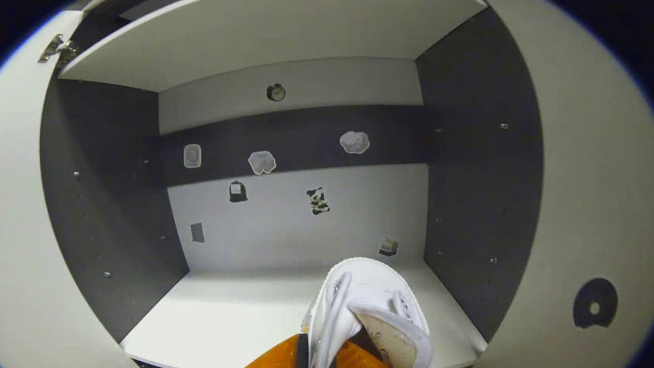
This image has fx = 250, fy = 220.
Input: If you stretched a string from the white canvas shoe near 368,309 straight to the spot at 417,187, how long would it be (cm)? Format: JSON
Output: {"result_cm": 35.3}
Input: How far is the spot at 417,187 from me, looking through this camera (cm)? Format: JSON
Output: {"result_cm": 43.0}
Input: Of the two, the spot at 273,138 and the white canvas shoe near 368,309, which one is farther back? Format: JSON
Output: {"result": "spot at 273,138"}
